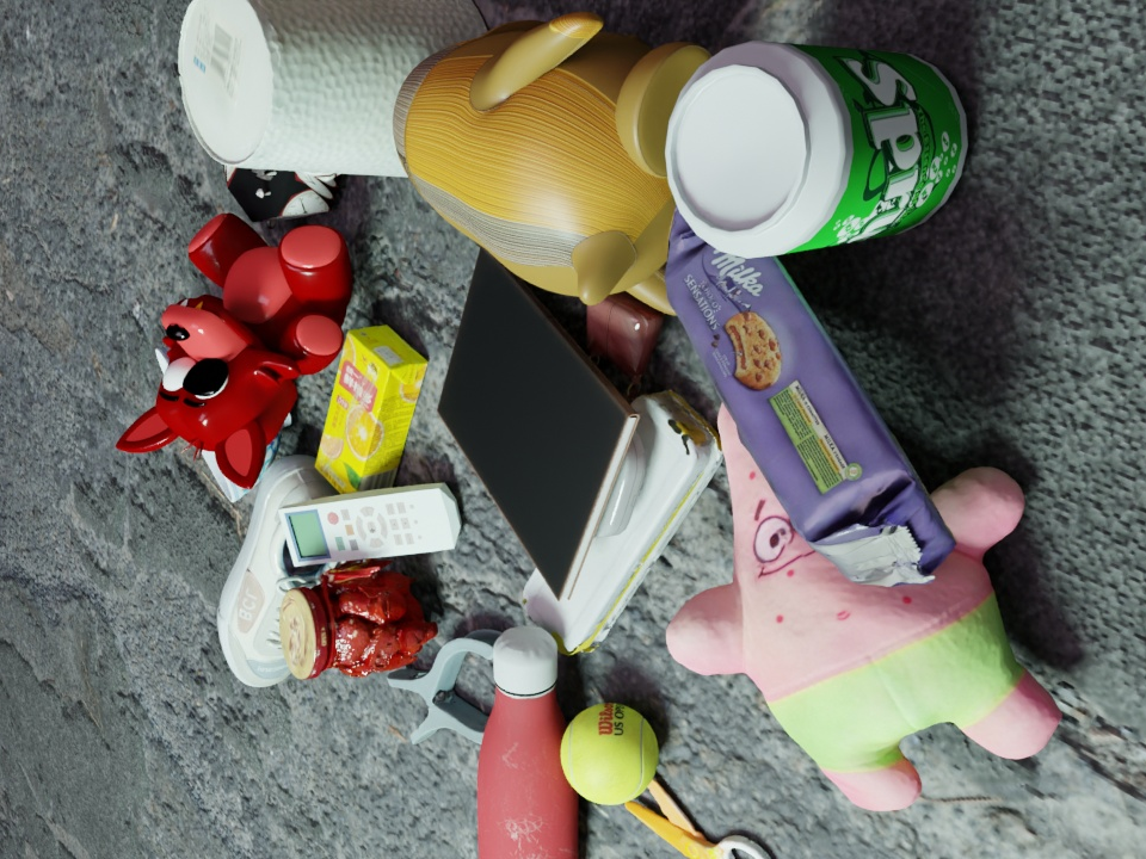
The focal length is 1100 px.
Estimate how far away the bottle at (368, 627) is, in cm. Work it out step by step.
Opposite edges: (278, 624), (435, 624)
Real size ~ 12.3 cm
Size in pixels = 435 - 278 = 157 px
Depth = focal length * real size / size in pixels = 1100 * 12.3 / 157 = 86.2 cm
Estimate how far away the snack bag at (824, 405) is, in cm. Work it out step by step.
Opposite edges: (678, 215), (904, 583)
Real size ~ 20.7 cm
Size in pixels = sqrt((904 - 678)**2 + (583 - 215)**2) = 432 px
Depth = focal length * real size / size in pixels = 1100 * 20.7 / 432 = 52.7 cm
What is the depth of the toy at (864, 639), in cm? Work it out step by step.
Opposite edges: (724, 407), (1038, 752)
Real size ~ 24.0 cm
Size in pixels = sqrt((1038 - 724)**2 + (752 - 407)**2) = 466 px
Depth = focal length * real size / size in pixels = 1100 * 24.0 / 466 = 56.7 cm
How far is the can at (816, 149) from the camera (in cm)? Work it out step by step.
Opposite edges: (664, 149), (968, 149)
Real size ~ 13.7 cm
Size in pixels = 968 - 664 = 304 px
Depth = focal length * real size / size in pixels = 1100 * 13.7 / 304 = 49.6 cm
